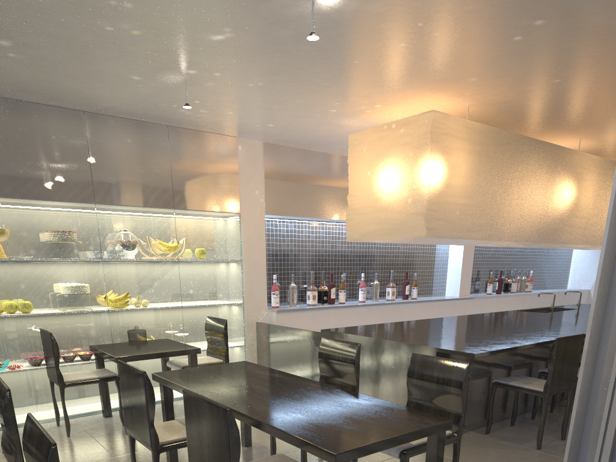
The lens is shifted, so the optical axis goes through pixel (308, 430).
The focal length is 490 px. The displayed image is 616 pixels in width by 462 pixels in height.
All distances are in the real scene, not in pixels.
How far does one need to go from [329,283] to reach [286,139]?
82 centimetres

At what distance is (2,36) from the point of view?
1.31 metres

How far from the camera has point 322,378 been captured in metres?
1.76

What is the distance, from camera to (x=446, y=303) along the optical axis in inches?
138

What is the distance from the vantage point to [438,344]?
183 centimetres

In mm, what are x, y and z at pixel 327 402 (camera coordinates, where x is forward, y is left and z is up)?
(1265, -50, 70)

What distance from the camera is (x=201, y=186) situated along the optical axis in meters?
2.31

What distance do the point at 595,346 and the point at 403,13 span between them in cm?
96

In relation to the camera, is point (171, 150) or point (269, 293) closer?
point (171, 150)

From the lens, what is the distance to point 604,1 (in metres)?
1.13

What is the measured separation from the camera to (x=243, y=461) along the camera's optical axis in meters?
1.73

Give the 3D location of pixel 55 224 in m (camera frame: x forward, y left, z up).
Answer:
(1.99, 1.02, 0.82)

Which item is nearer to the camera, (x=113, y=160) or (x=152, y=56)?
(x=152, y=56)

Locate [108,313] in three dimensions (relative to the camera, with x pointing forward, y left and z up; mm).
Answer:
(2196, 885, 519)

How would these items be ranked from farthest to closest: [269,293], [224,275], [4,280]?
[269,293], [224,275], [4,280]

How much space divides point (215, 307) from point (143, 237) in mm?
464

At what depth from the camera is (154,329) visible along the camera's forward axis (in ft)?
7.69

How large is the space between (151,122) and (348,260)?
1.39m

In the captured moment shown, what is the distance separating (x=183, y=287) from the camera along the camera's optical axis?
7.80ft

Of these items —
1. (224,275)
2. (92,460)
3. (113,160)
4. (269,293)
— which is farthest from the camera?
(269,293)

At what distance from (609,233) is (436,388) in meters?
0.56

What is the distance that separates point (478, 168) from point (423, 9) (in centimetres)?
87

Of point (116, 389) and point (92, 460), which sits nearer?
point (92, 460)
